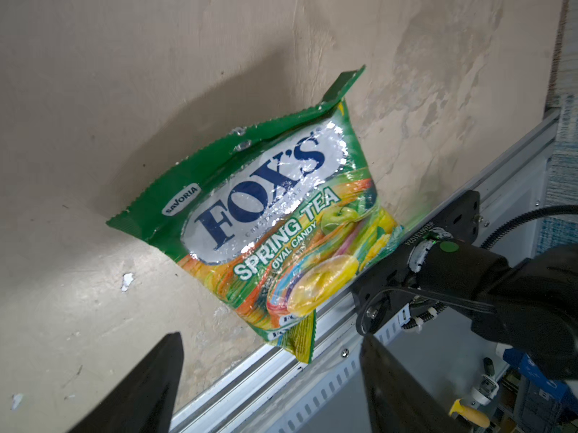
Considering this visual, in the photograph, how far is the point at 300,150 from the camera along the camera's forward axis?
0.12 metres

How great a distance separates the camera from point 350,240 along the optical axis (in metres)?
0.15

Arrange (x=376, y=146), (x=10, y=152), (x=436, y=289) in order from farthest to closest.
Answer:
(x=436, y=289), (x=376, y=146), (x=10, y=152)

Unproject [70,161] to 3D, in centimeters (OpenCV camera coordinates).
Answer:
(-10.3, -2.4, 10.7)

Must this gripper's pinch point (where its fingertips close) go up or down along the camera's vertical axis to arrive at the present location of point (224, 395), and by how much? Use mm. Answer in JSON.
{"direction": "down", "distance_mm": 91}

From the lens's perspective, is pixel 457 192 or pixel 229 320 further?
pixel 457 192

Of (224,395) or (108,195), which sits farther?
(224,395)

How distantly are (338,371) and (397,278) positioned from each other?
0.11m

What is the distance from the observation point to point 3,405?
0.12 m

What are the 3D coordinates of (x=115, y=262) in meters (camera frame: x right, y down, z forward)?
(-0.098, 0.024, 0.130)

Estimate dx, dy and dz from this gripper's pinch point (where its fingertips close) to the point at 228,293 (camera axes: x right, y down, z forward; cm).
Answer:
(-3.0, -0.6, 4.6)

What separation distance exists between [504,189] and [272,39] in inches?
14.67

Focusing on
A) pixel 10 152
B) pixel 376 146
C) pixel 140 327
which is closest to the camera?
pixel 10 152

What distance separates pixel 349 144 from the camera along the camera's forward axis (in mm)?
131

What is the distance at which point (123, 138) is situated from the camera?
11.4 centimetres

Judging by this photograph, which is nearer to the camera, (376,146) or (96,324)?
(96,324)

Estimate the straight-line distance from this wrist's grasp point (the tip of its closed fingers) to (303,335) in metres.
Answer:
0.10

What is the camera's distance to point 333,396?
27.8cm

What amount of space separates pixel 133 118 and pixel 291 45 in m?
0.10

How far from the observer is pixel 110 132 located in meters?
0.11

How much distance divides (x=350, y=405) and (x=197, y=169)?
318 millimetres

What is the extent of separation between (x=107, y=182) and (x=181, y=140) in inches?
1.67

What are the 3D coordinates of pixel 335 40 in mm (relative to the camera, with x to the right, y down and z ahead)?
(30, -111, 163)

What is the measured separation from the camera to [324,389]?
0.27 metres

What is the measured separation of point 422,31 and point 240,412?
1.112 feet

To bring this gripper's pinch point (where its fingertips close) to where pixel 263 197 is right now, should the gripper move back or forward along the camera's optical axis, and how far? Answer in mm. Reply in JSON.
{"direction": "forward", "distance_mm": 30}

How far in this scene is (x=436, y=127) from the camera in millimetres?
244
